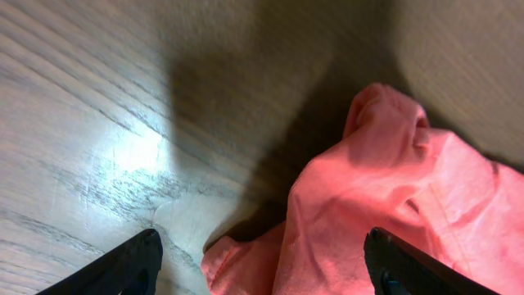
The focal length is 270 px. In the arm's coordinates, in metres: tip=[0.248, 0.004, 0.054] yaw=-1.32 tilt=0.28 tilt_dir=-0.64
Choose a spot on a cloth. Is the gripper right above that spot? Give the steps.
Cloth: pixel (468, 207)
Going straight down, the gripper lands at: (238, 173)
Offset right in the image: about 0.156 m
Offset up in the image: about -0.030 m
Image right, in the arm's axes = (cos(yaw), sin(yaw)) = (cos(-1.32), sin(-1.32)) = (0.248, -0.969)
Image up, in the arm's axes = (-sin(yaw), cos(yaw)) = (0.969, 0.248)
Move = offset right * image right + offset up * image up = 0.156 * (0.248, -0.969) + (-0.030) * (0.969, 0.248) = (0.010, -0.159) m
Goal = tip + move = (0.248, 0.004) + (0.010, -0.159) = (0.258, -0.155) m
Distance to move = sqrt(0.010^2 + (-0.159)^2) = 0.159 m
Lined up (within 0.02 m)? 0.159 >= 0.02, so no
